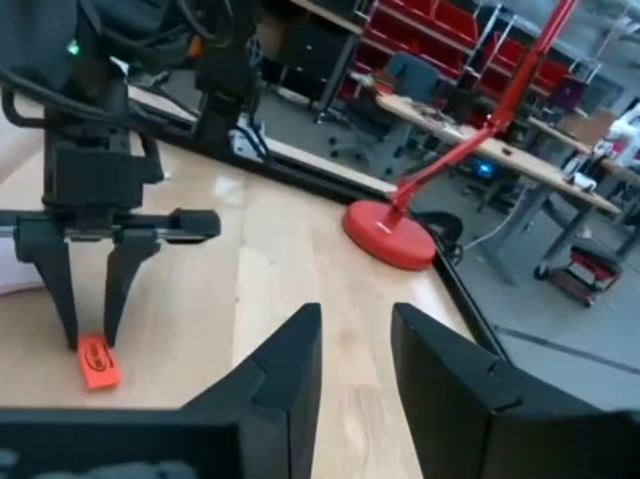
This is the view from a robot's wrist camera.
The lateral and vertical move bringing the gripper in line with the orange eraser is 15.7 centimeters to the left and 12.1 centimeters down.
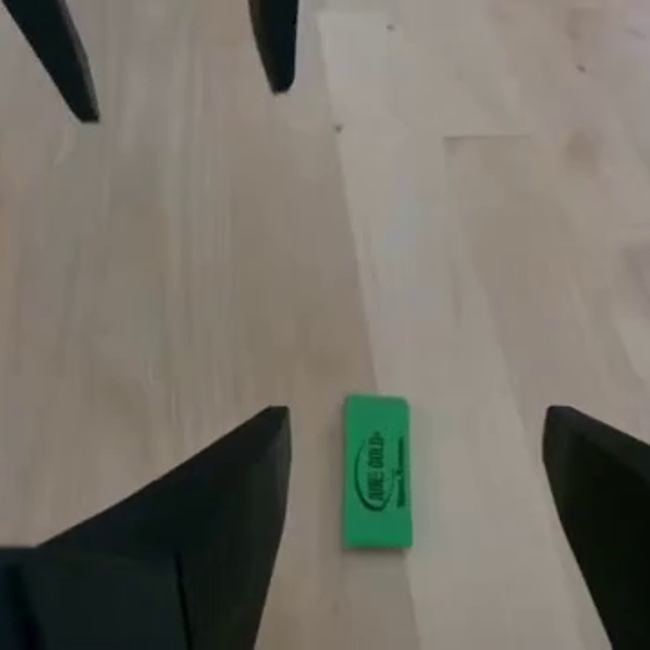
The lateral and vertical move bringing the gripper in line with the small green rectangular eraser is 0.5 centimeters to the left and 5.5 centimeters down.
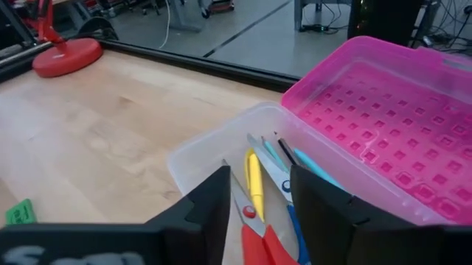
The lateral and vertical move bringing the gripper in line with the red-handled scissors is 0.8 centimeters to the right and 7.9 centimeters down.
